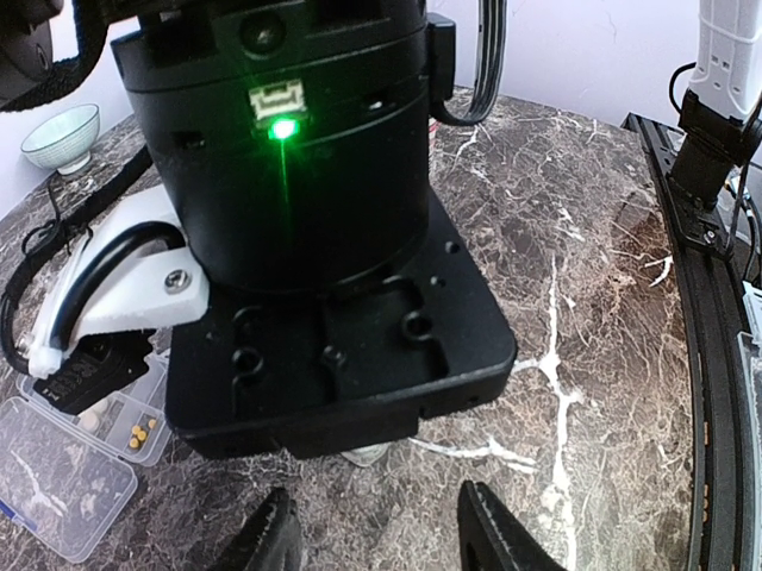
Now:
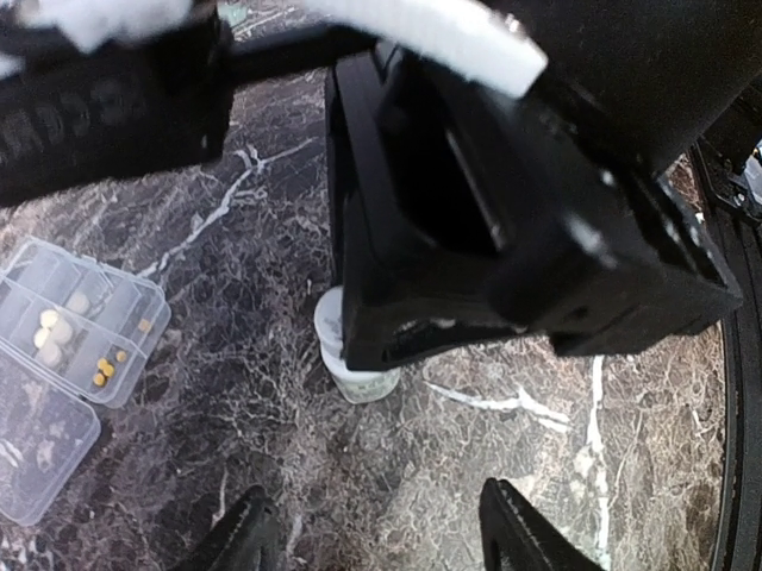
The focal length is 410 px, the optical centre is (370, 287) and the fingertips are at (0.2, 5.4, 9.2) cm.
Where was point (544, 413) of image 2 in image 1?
[512, 458]
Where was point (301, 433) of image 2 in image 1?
[305, 483]
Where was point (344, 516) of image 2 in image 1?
[342, 549]
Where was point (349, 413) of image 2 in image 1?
[344, 466]
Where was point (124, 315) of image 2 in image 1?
[152, 389]
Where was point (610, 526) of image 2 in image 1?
[577, 552]
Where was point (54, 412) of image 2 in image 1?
[94, 470]
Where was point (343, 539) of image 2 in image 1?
[342, 568]
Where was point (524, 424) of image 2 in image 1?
[494, 468]
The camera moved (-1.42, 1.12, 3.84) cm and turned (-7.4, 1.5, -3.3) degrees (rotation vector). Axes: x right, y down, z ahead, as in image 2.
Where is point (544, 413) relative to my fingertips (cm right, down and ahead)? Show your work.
In image 1: (512, 458)
Lens distortion: large, but it has little effect on this depth
Corrected for the turn = (512, 458) rotated by (7.4, -1.5, 3.3) degrees = (486, 405)
Shift in x = 486 - 544 = -58 px
Pixels from centre = 486 - 370 = 116 px
Depth = (focal length × move right - pixels from centre × move ahead) / shift = (410 × (-1.42) - 116 × 3.84) / (-58) = (-582.2 - 445.44) / (-58) = -1027.64 / (-58) = 17.7 cm
Right of the camera ≈ 8.3 cm
Down from the camera ≈ 6.0 cm
Offset = (right, down, depth) - fingertips = (8.3, 6.0, 17.7) - (0.2, 5.4, 9.2) = (8.1, 0.6, 8.5) cm
Between the fingers? no
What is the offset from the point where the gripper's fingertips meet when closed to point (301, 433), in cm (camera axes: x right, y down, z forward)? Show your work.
In image 1: (305, 483)
Lens distortion: too large to triangulate
Depth by eye ≈ 16.4 cm
Right of the camera ≈ -2.9 cm
Down from the camera ≈ 6.2 cm
Offset = (right, down, depth) - fingertips = (-2.9, 6.2, 16.4) - (0.2, 5.4, 9.2) = (-3.1, 0.8, 7.2) cm
Between the fingers? no
